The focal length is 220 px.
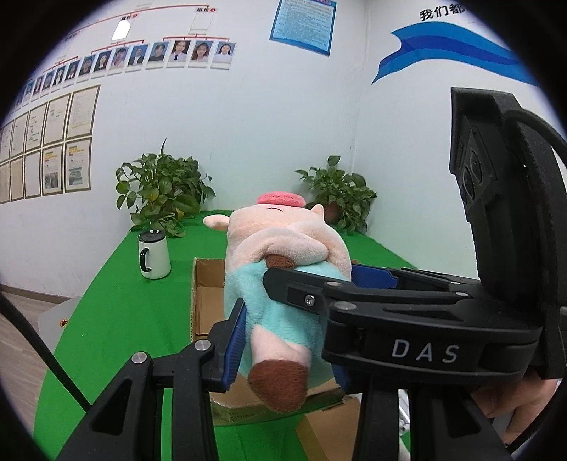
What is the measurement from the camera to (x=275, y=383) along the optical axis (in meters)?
0.09

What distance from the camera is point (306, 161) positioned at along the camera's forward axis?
1.23 m

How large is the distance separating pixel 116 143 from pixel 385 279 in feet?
4.44

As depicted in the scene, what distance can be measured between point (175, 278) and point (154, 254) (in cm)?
8.7

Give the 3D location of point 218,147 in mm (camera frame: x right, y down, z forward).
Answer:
(-361, -529, 1050)

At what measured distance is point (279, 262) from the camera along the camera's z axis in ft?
0.40

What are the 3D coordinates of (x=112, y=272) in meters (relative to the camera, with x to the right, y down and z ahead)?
(-0.482, 0.074, 0.468)

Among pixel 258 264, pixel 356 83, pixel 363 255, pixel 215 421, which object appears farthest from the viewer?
pixel 356 83

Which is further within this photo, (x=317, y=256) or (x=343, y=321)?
(x=317, y=256)

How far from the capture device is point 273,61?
3.001 feet

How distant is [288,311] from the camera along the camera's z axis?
10.8 centimetres

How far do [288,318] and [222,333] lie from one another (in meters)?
0.04

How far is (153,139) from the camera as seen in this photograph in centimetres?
91.0

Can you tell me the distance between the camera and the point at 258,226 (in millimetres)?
139

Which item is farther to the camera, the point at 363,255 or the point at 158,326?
the point at 363,255

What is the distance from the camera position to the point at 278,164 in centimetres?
119.2

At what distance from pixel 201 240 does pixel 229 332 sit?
734 millimetres

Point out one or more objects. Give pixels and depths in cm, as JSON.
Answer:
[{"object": "plush pig", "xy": [284, 255], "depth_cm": 12.3}, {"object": "open brown cardboard box", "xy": [206, 280], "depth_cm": 49.2}, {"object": "white mug", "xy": [154, 255], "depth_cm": 47.1}, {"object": "table", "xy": [117, 312], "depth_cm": 35.0}]
